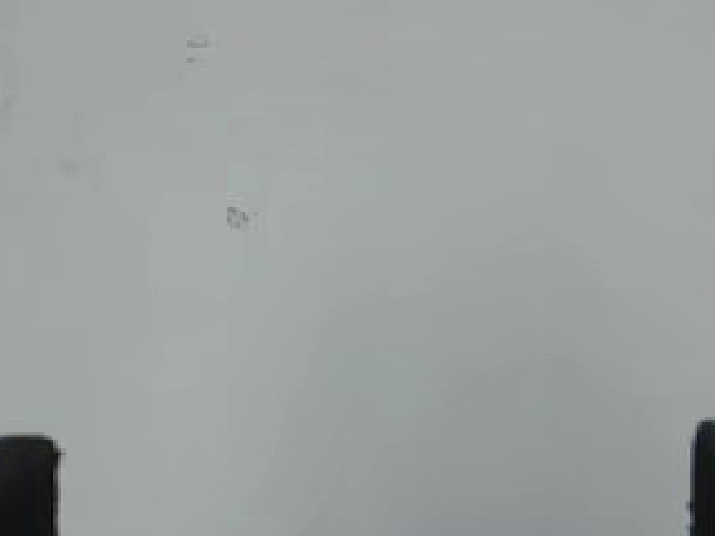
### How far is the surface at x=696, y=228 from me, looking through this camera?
Somewhere near 41.8 cm.

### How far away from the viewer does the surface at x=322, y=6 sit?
It's roughly 47.1 cm from the lens.

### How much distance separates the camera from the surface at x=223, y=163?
I'd say 42.3 cm.

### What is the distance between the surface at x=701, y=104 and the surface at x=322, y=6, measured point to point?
~14.6 cm

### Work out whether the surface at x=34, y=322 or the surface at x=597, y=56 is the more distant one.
Farther: the surface at x=597, y=56

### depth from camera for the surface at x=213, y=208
Looks like 41.1 cm.

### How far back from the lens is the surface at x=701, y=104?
45.2 cm or so.

